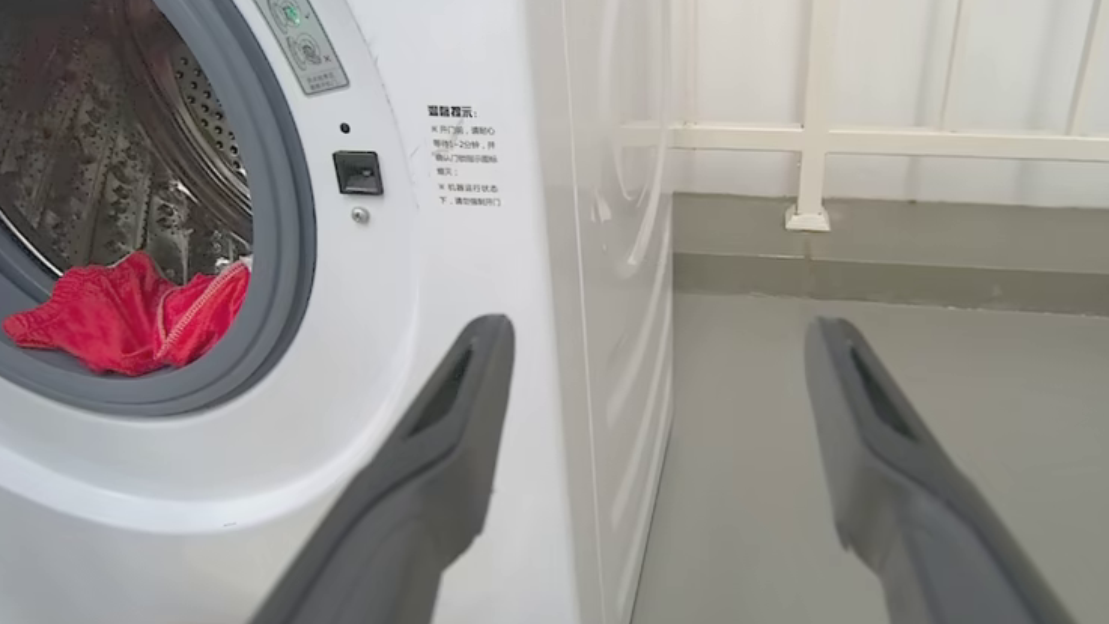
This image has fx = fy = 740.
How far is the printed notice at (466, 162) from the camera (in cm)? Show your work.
Real size ≈ 4.5 cm
Opposite edges: (461, 106), (470, 206)
Apparent size = √((470 − 461)² + (206 − 106)²) = 100 px
Distance = focal length × real size ÷ apparent size = 740 × 4.5 ÷ 100 = 33.3 cm
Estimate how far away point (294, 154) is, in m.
0.365
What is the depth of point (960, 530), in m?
0.069
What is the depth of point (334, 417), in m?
0.436
